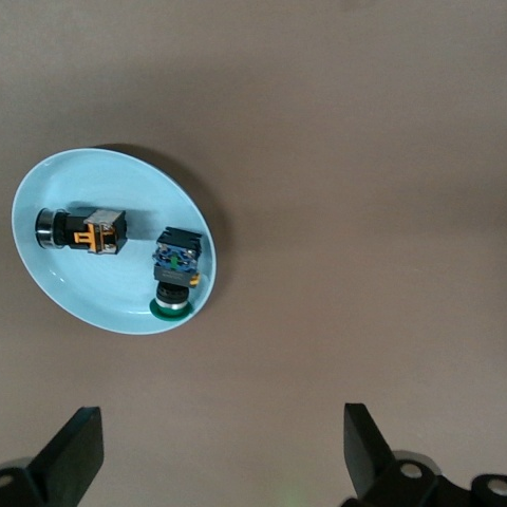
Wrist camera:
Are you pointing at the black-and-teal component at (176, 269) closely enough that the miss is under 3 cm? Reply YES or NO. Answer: NO
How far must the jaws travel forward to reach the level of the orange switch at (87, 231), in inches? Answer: 6.8 in
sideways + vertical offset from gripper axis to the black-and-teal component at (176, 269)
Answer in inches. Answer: left: 2.1 in, up: 1.4 in
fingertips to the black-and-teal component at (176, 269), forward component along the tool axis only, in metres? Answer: 0.185 m
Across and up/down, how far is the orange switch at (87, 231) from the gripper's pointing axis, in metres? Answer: left: 0.123 m, up: 0.069 m
